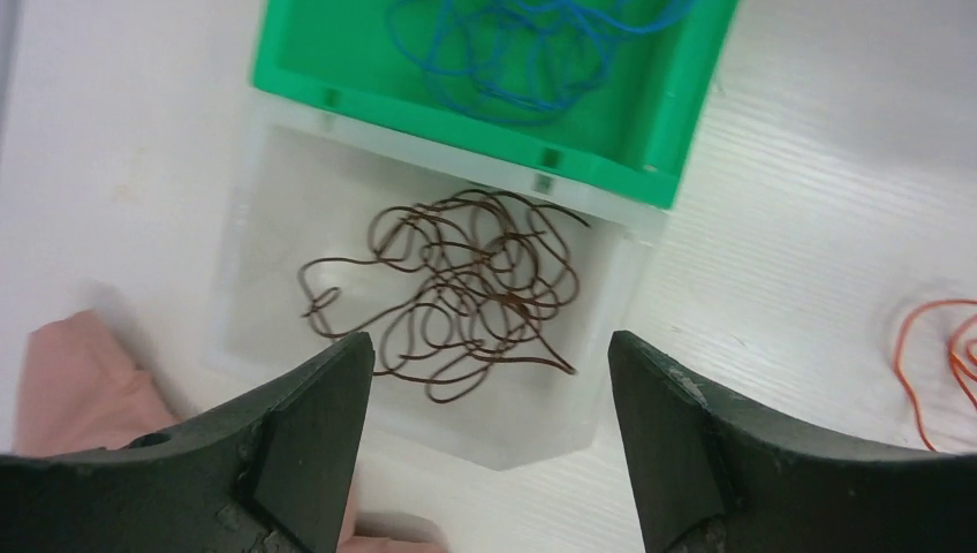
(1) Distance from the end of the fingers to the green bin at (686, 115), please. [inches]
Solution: 5.4 in
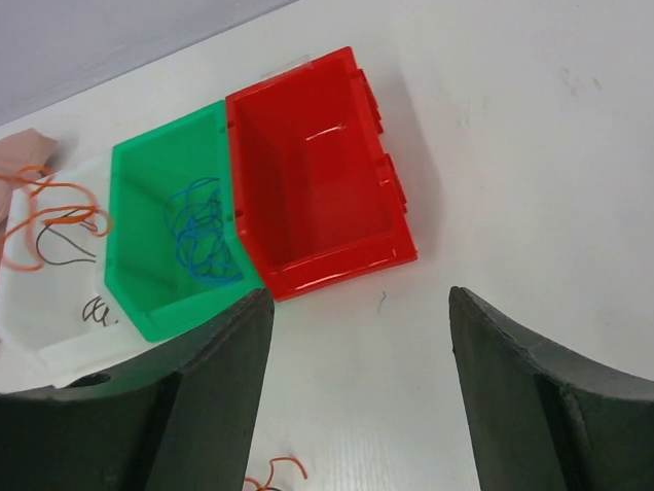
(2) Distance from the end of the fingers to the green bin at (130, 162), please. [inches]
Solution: 13.8 in
